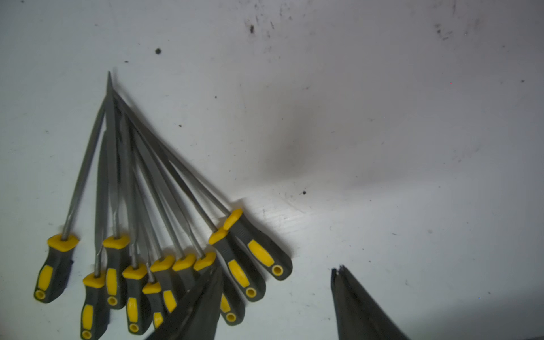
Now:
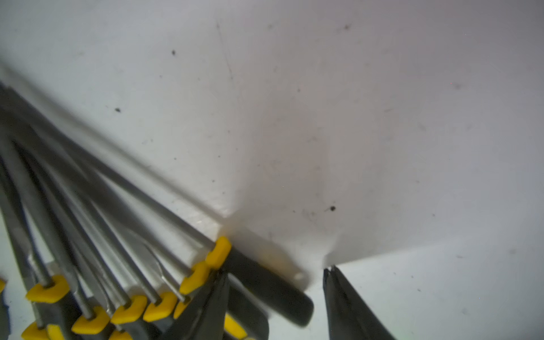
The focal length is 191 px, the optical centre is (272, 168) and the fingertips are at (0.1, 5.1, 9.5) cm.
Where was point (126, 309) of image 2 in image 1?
[160, 261]
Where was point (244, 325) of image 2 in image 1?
[248, 276]
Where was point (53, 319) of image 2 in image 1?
[114, 264]
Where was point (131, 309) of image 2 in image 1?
[164, 262]
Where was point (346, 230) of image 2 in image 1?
[314, 209]
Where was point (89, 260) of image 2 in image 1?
[143, 223]
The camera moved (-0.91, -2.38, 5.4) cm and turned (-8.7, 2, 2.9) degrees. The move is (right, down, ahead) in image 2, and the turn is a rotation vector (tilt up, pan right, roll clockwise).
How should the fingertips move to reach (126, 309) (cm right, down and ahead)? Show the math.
In image 1: (160, 261)
Lens distortion: small
Without the rotation = (160, 261) rotated by (8.7, -2, -2.9) degrees = (162, 234)
Shift in y = 234 - 309 = -75 px
Pixels from centre = 234 - 168 = 66 px
Depth = (focal length × move down - pixels from centre × move ahead) / shift = (191 × (-2.38) - 66 × 5.4) / (-75) = (-454.58 - 356.4) / (-75) = -810.98 / (-75) = 10.8 cm
Right of the camera ≈ -8.3 cm
Down from the camera ≈ 7.4 cm
Offset = (right, down, depth) - fingertips = (-8.3, 7.4, 10.8) - (0.1, 5.1, 9.5) = (-8.4, 2.3, 1.3) cm
Between the fingers? no
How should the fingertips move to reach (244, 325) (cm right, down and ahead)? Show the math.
In image 1: (248, 276)
Lens distortion: small
Without the rotation = (248, 276) rotated by (8.7, -2, -2.9) degrees = (248, 242)
Shift in y = 242 - 325 = -83 px
Pixels from centre = 242 - 168 = 74 px
Depth = (focal length × move down - pixels from centre × move ahead) / shift = (191 × (-2.38) - 74 × 5.4) / (-83) = (-454.58 - 399.6) / (-83) = -854.18 / (-83) = 10.3 cm
Right of the camera ≈ -1.5 cm
Down from the camera ≈ 7.9 cm
Offset = (right, down, depth) - fingertips = (-1.5, 7.9, 10.3) - (0.1, 5.1, 9.5) = (-1.6, 2.8, 0.8) cm
Between the fingers? no
